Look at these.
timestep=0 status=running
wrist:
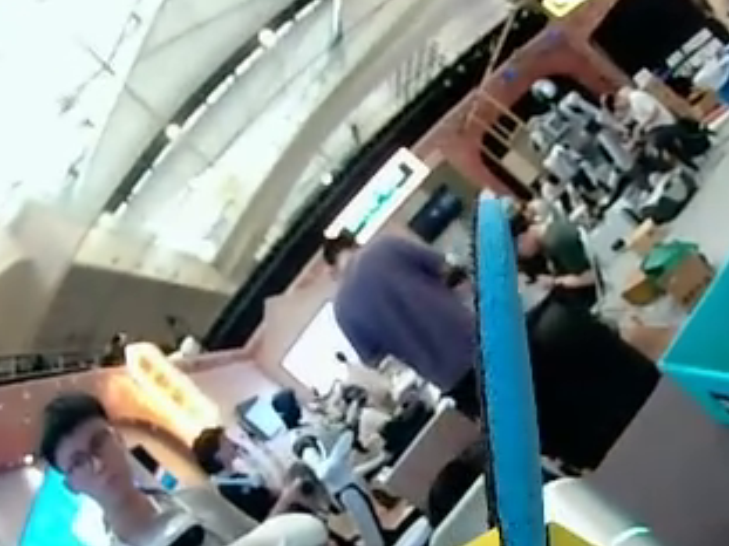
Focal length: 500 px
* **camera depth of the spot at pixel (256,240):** 7.59 m
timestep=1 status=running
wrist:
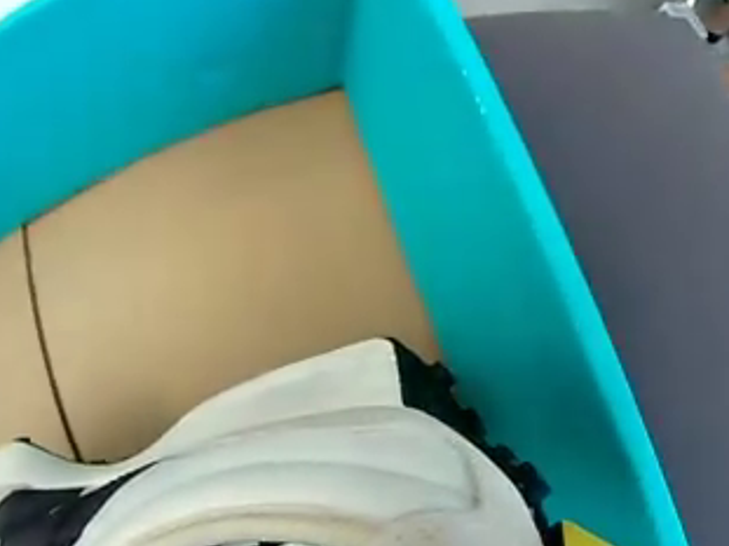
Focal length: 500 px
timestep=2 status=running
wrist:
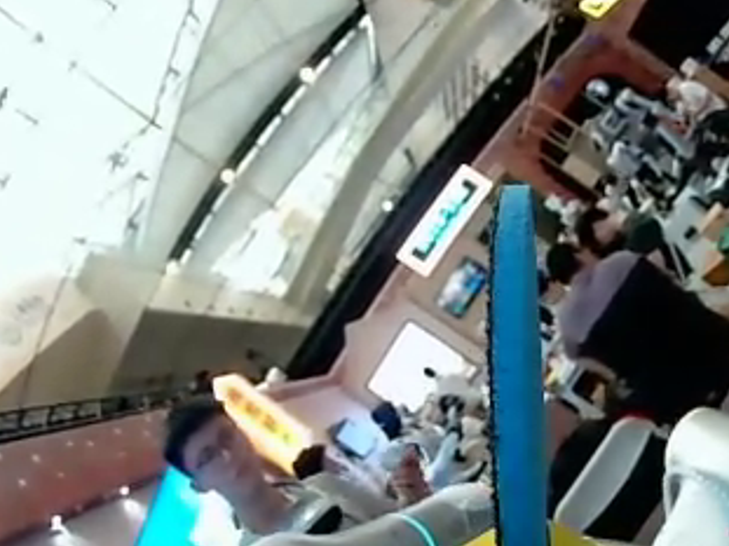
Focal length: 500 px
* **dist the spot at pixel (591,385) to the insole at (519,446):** 2.70 m
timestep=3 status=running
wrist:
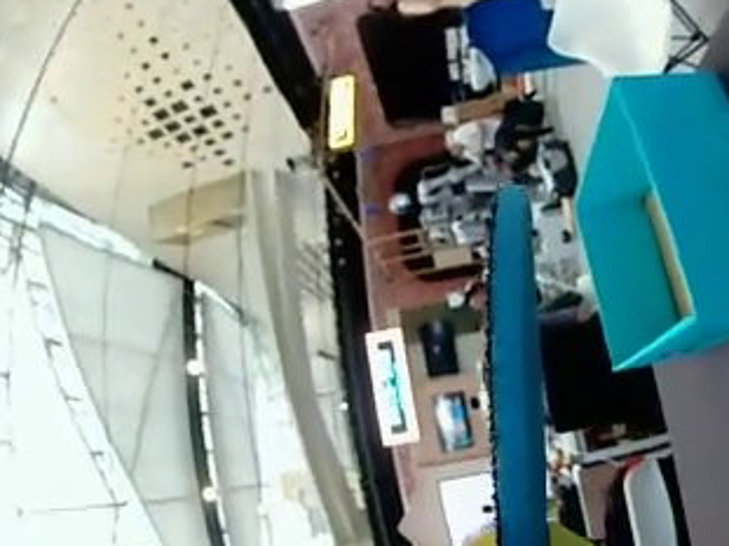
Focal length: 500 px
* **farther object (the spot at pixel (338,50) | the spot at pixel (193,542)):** The spot at pixel (338,50)
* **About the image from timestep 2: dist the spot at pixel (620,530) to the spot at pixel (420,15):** 6.56 m
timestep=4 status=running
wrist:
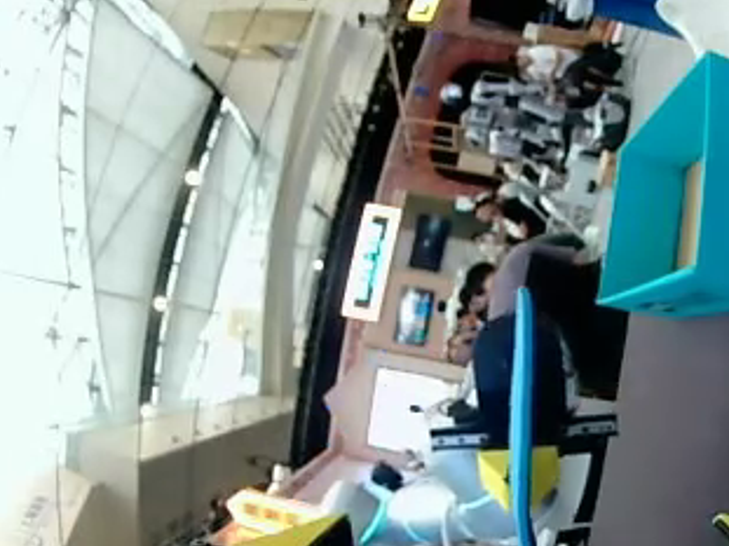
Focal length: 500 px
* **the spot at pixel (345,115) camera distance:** 7.61 m
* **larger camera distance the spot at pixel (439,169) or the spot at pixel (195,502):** The spot at pixel (439,169)
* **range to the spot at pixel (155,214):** 5.83 m
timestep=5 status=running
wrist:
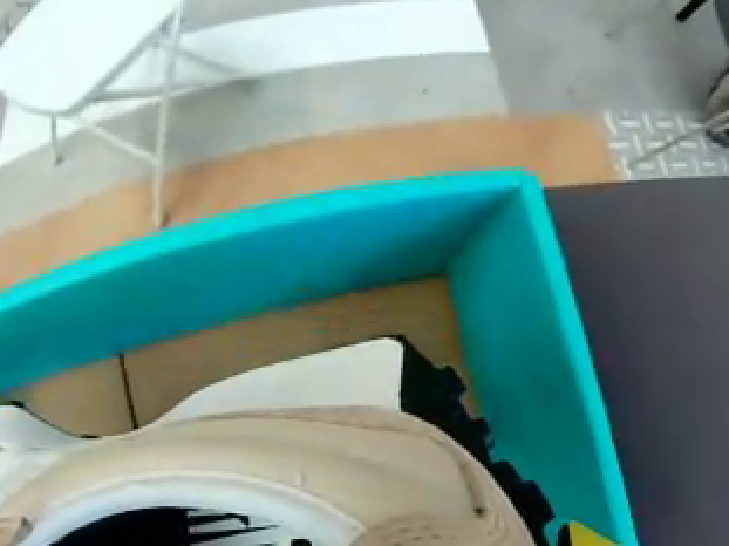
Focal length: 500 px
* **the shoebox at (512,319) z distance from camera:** 0.20 m
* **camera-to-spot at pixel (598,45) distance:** 1.32 m
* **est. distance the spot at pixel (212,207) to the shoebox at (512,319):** 1.02 m
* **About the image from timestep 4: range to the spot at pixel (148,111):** 5.36 m
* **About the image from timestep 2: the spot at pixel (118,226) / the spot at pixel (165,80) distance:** 1.52 m
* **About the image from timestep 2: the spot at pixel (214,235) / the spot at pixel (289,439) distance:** 2.68 m
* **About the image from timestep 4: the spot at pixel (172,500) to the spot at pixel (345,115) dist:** 5.99 m
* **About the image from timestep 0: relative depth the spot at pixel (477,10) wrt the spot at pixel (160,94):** 1.47 m
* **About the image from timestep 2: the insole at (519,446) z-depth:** 0.08 m
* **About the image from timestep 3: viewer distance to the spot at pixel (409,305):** 7.70 m
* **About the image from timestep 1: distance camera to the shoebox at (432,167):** 0.18 m
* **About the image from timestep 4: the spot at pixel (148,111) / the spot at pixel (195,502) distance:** 4.91 m
